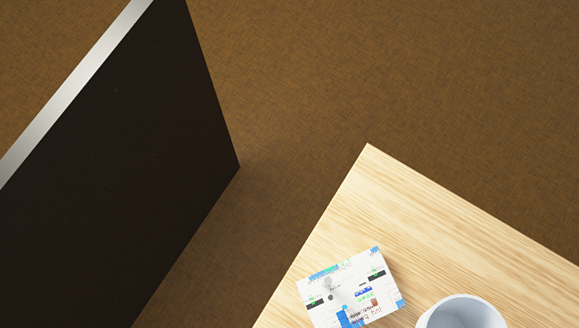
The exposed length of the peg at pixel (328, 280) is 52 mm.
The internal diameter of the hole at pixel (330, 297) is 6 mm.
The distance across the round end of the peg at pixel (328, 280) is 9 mm.
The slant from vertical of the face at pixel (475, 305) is 9 deg.
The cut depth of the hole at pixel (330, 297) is 9 mm.
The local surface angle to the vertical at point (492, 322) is 9 deg.
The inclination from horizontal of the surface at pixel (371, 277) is 0 deg.
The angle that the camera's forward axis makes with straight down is 16 deg.
